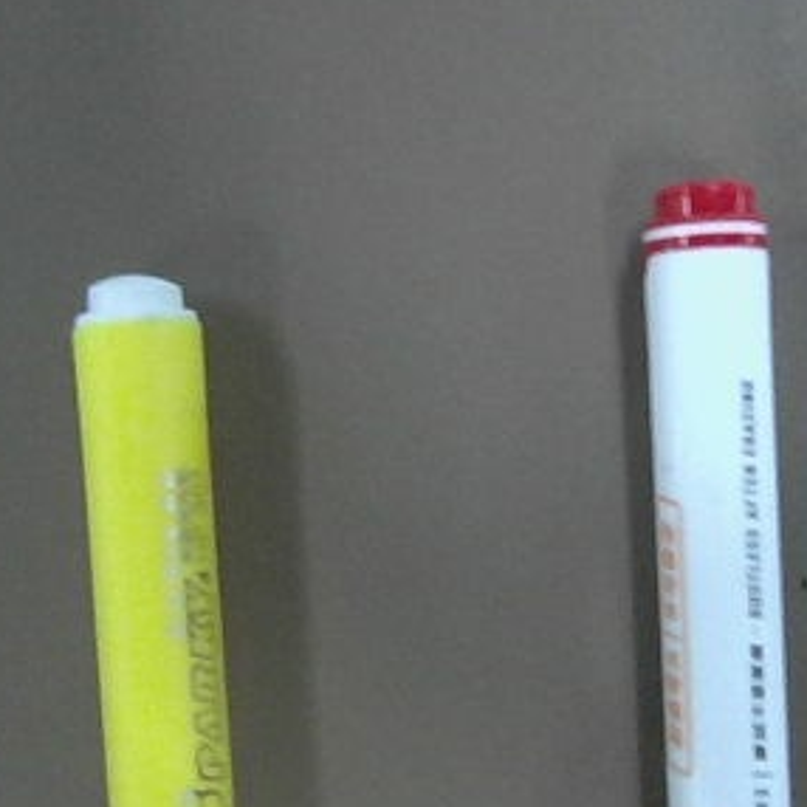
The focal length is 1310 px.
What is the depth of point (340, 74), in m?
0.176
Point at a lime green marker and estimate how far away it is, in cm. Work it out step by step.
Pixel: (142, 404)
Opposite edges: (99, 677), (222, 667)
Size in the image = √((222 − 99)² + (677 − 667)²) = 123 px
Actual size ≈ 1.5 cm
Distance = focal length × actual size ÷ size in the image = 1310 × 1.5 ÷ 123 = 16.0 cm
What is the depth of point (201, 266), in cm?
17.6
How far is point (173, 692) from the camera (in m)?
0.161
